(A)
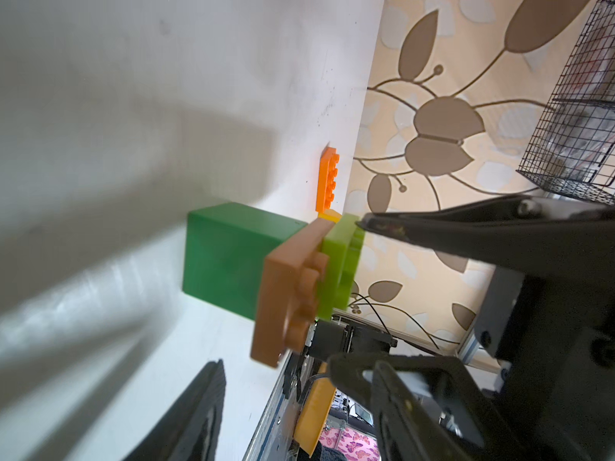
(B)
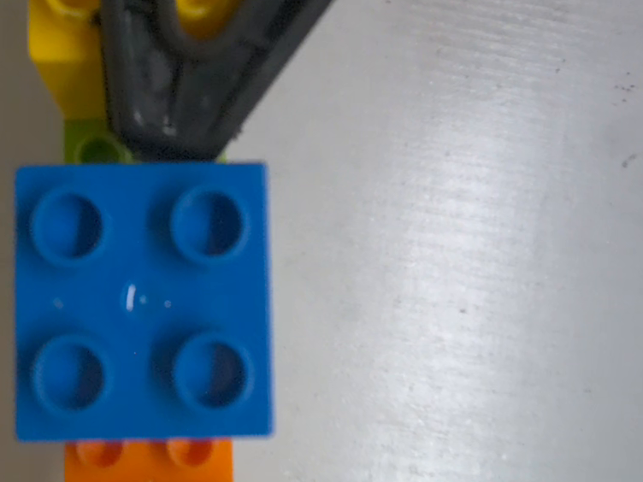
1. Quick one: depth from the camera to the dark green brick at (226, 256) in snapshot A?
92 mm.
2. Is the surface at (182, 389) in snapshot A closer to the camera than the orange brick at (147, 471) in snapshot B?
No.
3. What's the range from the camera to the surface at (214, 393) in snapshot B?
72 mm.
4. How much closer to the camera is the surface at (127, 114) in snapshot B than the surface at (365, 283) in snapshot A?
683 mm.
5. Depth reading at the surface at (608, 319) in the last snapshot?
195 mm.
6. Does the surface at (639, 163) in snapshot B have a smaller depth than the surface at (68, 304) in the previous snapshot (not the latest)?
No.
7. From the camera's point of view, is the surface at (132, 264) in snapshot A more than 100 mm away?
No.
